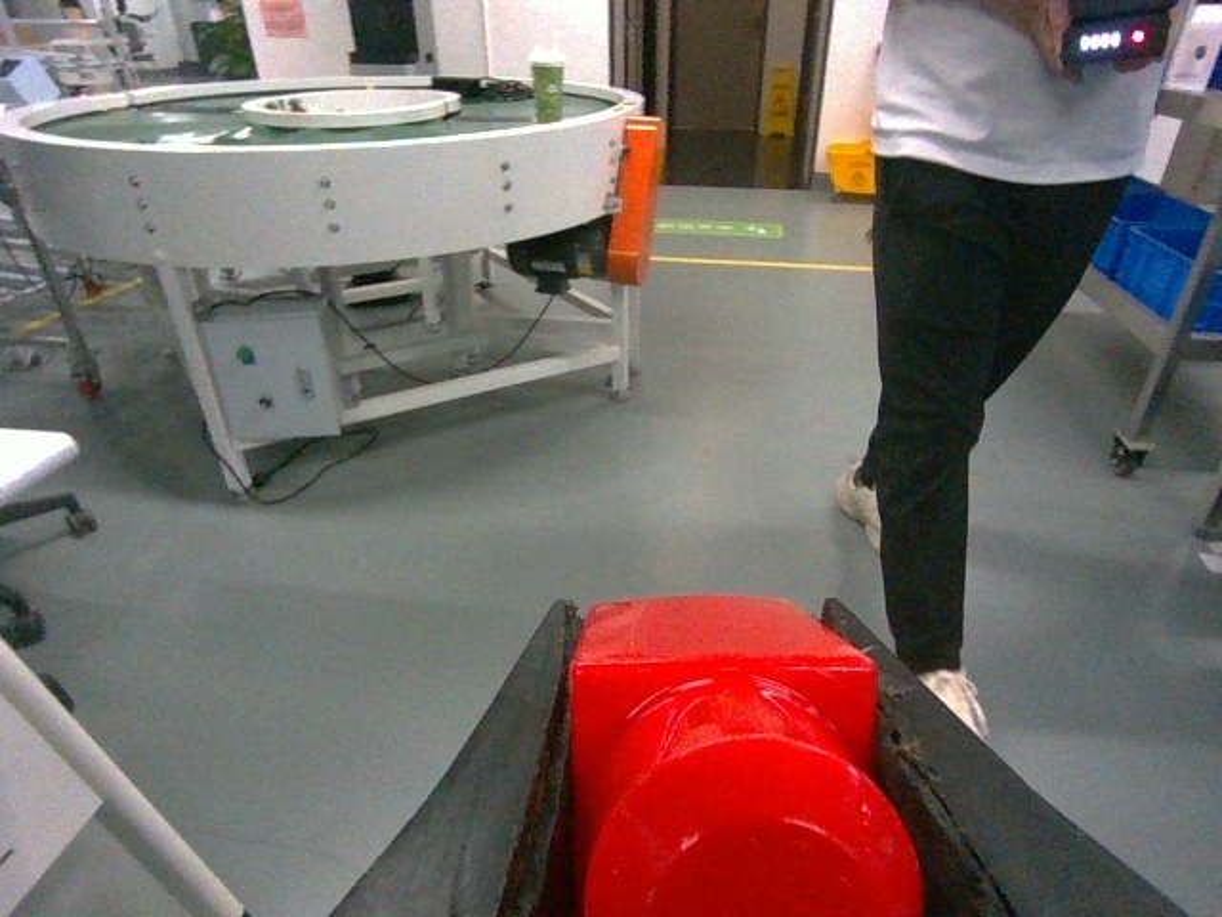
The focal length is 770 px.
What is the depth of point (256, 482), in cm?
203.7
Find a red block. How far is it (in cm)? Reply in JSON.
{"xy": [728, 793], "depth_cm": 6.3}
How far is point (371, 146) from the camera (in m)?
1.534
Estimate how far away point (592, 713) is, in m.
0.078
